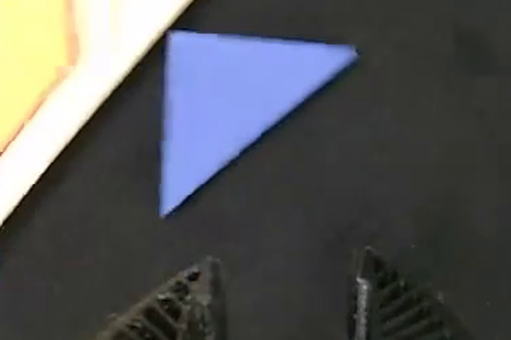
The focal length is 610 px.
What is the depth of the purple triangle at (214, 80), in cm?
16.6
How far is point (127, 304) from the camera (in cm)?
18.6
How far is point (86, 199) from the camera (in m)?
0.173
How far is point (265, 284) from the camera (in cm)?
19.2
